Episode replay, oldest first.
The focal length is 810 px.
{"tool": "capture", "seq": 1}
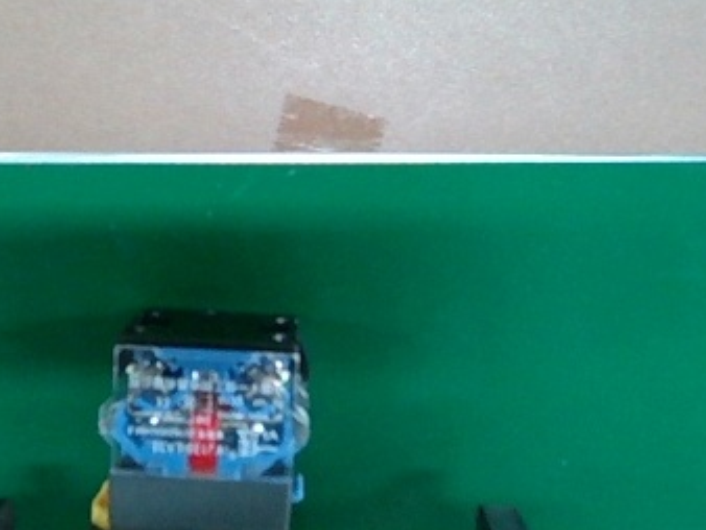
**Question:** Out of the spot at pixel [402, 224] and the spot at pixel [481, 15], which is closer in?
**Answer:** spot at pixel [402, 224]

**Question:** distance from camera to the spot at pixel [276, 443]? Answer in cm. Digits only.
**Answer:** 14.0

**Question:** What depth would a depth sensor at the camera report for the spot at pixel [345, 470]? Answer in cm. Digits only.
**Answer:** 17.2

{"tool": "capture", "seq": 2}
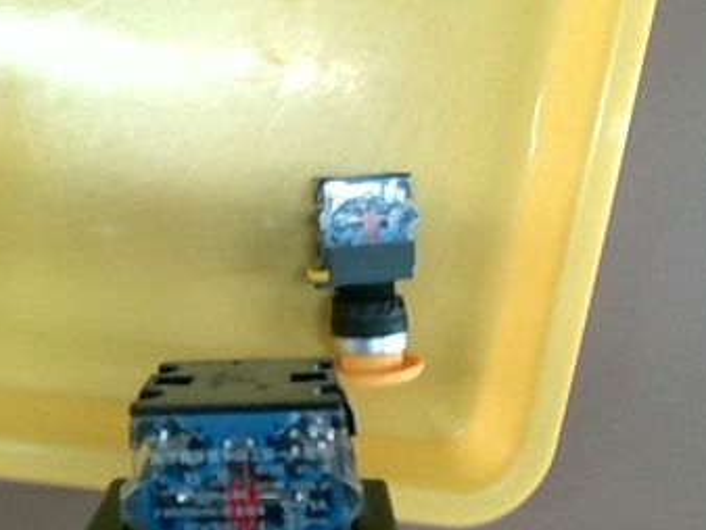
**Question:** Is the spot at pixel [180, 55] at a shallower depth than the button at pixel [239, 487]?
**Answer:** No

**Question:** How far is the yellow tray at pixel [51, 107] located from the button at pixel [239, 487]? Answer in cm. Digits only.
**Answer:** 20.9

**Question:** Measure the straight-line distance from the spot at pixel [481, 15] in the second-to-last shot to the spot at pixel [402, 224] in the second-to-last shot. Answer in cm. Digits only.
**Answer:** 9.1

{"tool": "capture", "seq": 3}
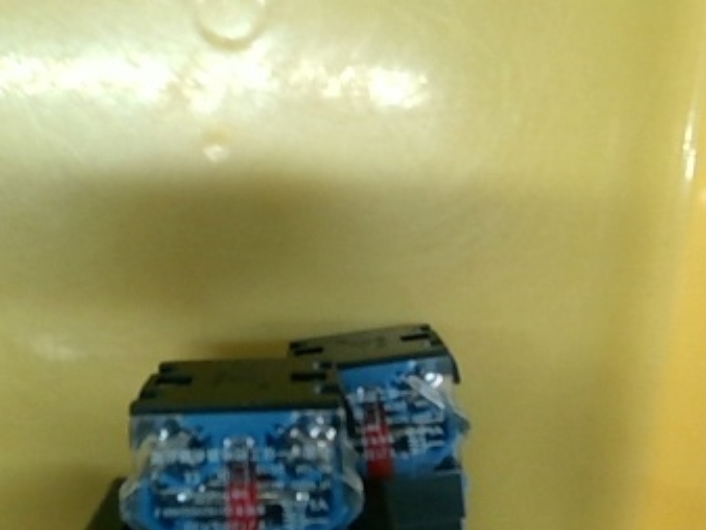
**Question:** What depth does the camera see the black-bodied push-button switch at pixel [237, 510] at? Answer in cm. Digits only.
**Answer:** 12.7

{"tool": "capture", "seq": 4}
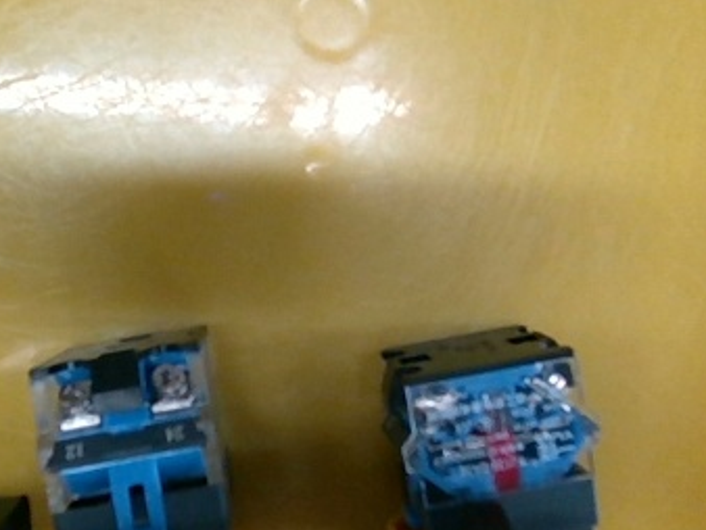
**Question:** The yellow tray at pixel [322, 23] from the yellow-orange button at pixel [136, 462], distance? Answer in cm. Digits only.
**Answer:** 9.3

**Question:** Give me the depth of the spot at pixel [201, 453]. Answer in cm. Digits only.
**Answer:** 13.8

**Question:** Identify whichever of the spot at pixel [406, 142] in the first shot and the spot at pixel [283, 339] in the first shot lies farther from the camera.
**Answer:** spot at pixel [406, 142] in the first shot

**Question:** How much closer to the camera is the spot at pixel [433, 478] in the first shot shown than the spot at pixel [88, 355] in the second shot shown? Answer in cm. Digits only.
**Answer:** 13.5

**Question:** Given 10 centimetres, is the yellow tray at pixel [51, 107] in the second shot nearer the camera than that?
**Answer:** No

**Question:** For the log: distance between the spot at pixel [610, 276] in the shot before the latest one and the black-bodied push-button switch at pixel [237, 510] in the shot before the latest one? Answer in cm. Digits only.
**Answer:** 10.7

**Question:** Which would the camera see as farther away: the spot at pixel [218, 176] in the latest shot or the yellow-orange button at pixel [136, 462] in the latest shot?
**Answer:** spot at pixel [218, 176] in the latest shot

